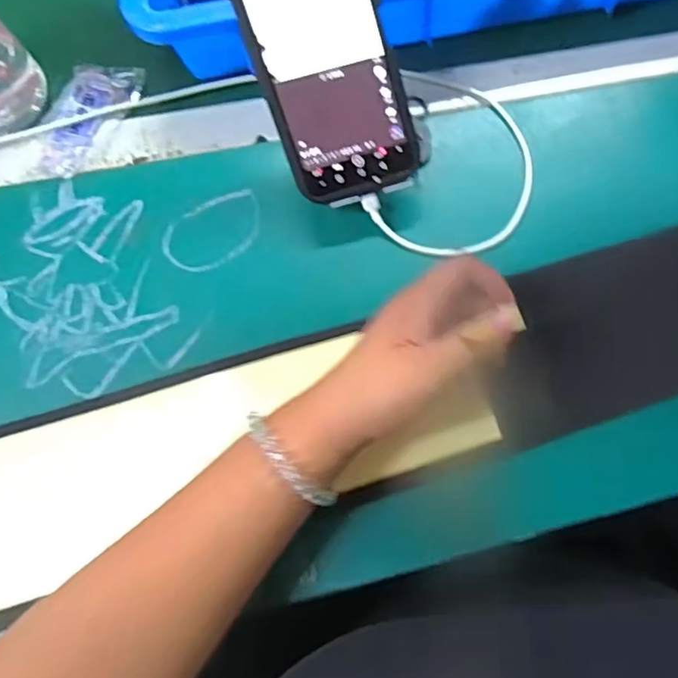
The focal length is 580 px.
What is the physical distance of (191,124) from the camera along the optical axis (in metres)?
0.44

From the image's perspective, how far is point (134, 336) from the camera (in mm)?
407

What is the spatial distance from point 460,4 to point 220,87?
19.8 centimetres

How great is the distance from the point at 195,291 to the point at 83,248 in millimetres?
82

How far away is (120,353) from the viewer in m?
0.41

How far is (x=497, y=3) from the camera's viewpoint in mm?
402

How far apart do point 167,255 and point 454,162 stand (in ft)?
0.69

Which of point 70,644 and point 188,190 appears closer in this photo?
point 70,644

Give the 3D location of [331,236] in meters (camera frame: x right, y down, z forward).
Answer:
(-0.002, -0.075, 0.408)

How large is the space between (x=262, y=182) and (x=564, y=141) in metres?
0.23

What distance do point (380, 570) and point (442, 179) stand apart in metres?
0.26

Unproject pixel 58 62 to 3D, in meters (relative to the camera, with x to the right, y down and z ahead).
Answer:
(-0.217, -0.226, 0.488)

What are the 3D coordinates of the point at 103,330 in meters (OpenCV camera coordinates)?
(-0.144, -0.011, 0.410)

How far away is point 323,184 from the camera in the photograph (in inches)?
14.90

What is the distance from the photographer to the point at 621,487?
0.35 metres

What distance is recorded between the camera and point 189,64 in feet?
1.46

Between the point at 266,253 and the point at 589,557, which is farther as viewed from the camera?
the point at 589,557

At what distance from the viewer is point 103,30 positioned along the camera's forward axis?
514 mm

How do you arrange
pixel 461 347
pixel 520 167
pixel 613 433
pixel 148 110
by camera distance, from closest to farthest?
pixel 461 347, pixel 613 433, pixel 520 167, pixel 148 110

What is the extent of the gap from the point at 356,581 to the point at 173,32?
0.37m

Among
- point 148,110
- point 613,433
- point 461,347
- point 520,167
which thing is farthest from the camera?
point 148,110

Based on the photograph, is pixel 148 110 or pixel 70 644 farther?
pixel 148 110

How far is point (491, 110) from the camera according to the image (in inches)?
16.19
